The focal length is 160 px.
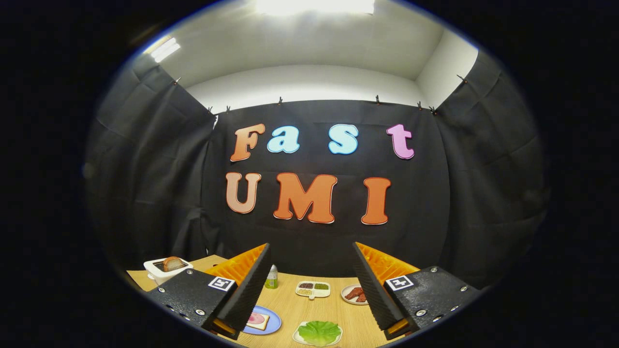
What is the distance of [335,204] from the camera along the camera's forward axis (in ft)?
2.941

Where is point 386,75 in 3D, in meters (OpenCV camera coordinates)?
(1.278, -2.116, 1.965)

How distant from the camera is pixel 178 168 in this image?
2.946 ft

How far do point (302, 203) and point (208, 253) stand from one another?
0.951 metres

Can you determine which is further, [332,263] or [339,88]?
[339,88]

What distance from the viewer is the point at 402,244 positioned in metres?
0.781

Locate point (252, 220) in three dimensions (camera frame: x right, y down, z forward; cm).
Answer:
(-40.9, 30.5, 96.8)

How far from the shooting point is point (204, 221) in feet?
3.348

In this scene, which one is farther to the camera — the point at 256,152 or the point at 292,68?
the point at 292,68

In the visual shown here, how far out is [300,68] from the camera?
6.700 ft

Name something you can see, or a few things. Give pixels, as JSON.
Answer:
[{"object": "ruffled leafy greens", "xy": [319, 332]}, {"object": "pale tray", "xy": [300, 340]}]

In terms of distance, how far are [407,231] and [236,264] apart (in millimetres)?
985

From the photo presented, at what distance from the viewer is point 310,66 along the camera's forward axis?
2053 millimetres

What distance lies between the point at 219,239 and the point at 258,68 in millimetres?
3186

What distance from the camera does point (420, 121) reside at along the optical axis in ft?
3.278

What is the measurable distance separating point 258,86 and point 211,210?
82.34 inches

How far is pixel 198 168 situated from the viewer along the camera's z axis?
108.8 centimetres

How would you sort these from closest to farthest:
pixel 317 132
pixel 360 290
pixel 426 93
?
pixel 360 290 < pixel 317 132 < pixel 426 93
